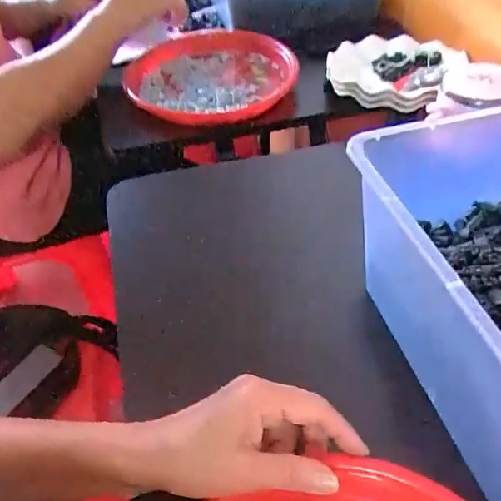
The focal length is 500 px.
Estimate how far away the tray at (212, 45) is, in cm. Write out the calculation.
Edges: (123, 84), (299, 70)
Real size ≈ 25.2 cm
Size in the image = √((299 - 123)² + (84 - 70)²) = 177 px
Depth = focal length · real size / size in the image = 500 · 25.2 / 177 = 71.2 cm
